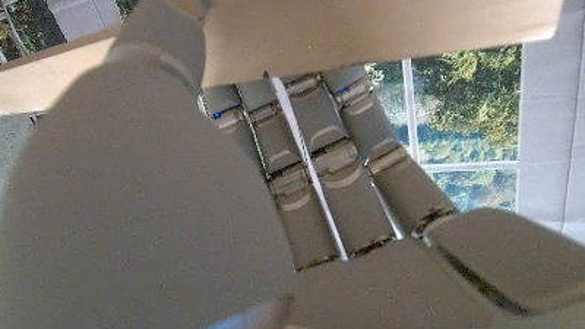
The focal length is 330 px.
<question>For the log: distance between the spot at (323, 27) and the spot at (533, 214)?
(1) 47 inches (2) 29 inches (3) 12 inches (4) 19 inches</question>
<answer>(4) 19 inches</answer>
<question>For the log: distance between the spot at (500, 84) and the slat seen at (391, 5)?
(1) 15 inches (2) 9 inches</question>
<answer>(1) 15 inches</answer>
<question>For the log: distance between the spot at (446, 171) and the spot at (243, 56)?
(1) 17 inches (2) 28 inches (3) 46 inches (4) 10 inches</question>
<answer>(1) 17 inches</answer>
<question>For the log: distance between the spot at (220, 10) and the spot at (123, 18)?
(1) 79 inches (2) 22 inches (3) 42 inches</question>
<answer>(2) 22 inches</answer>
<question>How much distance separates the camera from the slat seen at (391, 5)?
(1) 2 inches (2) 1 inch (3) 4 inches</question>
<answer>(3) 4 inches</answer>
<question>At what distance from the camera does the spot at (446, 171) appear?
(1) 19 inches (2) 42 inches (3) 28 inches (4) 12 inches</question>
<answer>(1) 19 inches</answer>
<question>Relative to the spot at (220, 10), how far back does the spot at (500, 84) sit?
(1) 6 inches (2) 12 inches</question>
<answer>(2) 12 inches</answer>
